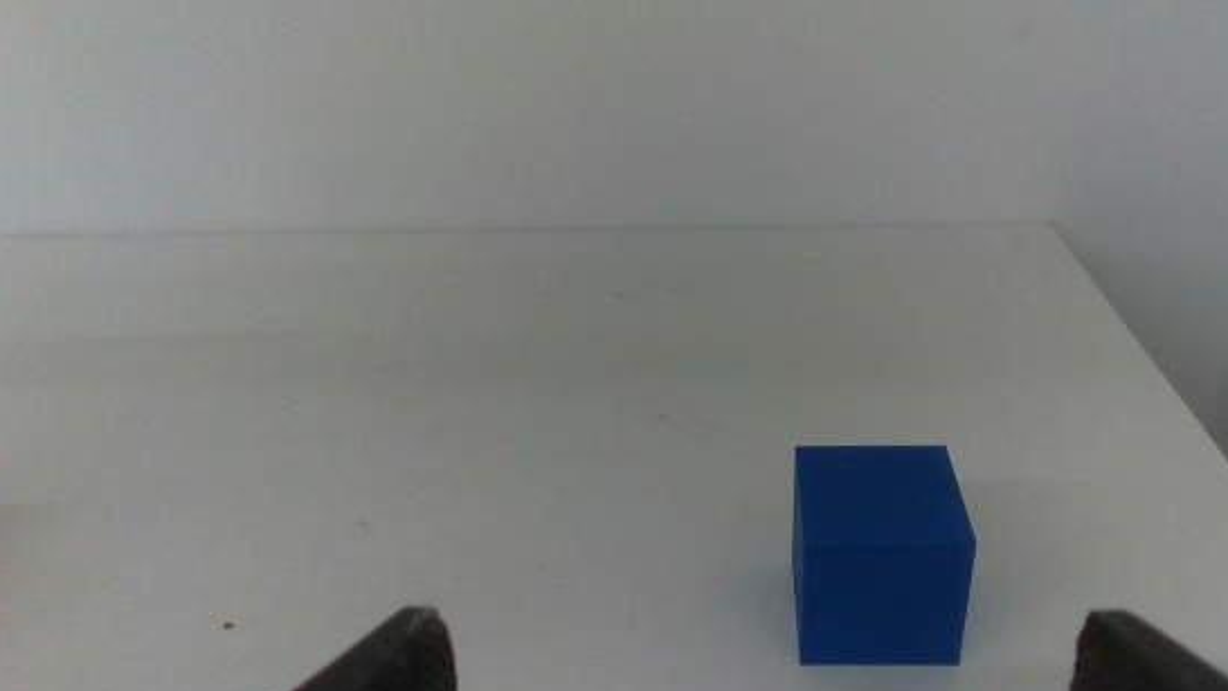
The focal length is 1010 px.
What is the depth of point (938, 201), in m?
0.631
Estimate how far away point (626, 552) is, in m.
0.372
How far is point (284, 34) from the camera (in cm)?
58.8
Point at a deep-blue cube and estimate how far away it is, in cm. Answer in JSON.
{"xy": [885, 543], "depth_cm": 29.4}
